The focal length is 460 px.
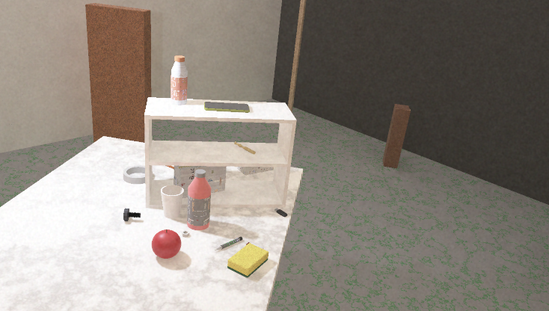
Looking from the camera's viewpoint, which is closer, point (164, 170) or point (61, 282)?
point (61, 282)

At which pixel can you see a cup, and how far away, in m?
(172,200), 1.361 m

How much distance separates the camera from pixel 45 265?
3.739 ft

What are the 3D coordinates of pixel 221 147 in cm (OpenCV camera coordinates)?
(-17.6, -2.6, 152.9)

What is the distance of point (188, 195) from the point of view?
1323mm

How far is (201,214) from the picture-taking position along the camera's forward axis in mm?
1333

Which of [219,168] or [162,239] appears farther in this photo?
[219,168]

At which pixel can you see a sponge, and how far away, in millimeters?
[247,260], 1201 millimeters

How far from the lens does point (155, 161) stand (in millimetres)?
1379

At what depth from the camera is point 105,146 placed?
1.82 metres

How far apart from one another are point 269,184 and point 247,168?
4.62 inches

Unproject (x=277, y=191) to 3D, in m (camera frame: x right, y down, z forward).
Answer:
(0.011, 0.123, 1.592)

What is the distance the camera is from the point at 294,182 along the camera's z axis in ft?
5.60

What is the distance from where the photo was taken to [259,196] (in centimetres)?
155.2

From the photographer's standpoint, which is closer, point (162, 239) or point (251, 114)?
point (162, 239)

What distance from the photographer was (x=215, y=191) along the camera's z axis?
1547 mm

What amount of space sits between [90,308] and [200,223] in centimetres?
40.1

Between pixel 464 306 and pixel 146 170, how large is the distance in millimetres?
1926

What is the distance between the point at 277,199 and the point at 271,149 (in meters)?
0.17

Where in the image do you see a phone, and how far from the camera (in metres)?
(227, 107), 1.427 metres
